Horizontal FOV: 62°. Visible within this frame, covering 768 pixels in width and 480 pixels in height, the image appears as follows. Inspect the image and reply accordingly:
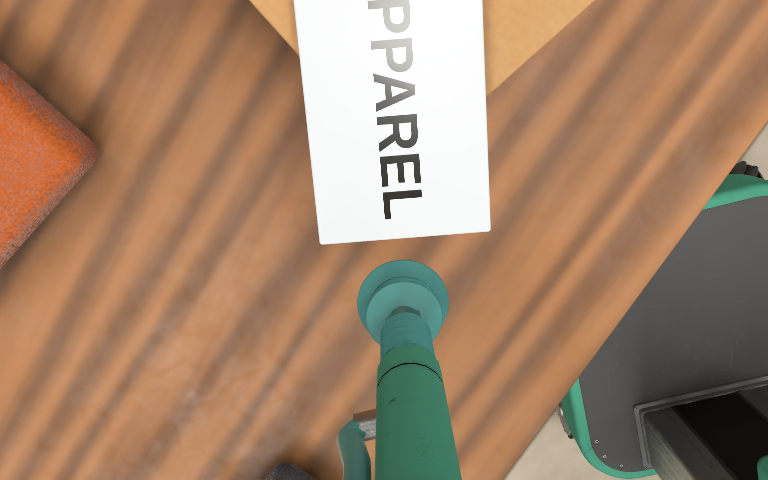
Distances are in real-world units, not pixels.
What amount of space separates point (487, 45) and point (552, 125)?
0.166 metres

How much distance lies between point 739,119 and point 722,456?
0.720 meters

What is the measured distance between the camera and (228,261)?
1.937 feet

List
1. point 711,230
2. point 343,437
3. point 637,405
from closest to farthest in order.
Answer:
point 343,437, point 711,230, point 637,405

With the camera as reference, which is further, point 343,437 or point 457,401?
point 457,401

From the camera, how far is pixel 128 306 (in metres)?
0.600

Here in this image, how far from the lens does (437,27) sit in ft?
1.346

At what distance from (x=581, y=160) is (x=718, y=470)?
732 mm

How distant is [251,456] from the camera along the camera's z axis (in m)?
0.643

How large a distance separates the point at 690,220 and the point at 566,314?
0.141m

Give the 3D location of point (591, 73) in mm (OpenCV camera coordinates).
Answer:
(179, -143, 551)

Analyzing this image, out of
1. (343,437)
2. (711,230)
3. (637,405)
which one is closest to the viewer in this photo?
(343,437)

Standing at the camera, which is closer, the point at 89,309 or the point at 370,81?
the point at 370,81

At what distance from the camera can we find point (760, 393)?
1.189 m

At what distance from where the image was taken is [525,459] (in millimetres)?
1562

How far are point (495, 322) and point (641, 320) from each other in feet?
2.280

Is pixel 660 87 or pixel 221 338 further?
pixel 221 338

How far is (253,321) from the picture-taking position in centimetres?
60.6

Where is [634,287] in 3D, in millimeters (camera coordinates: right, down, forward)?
(236, 45, 602)

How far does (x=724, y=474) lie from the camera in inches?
40.04

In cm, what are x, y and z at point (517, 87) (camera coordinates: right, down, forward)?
(11.5, -13.2, 55.3)

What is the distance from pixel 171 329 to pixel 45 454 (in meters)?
0.191

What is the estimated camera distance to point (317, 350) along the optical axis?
61.4 cm
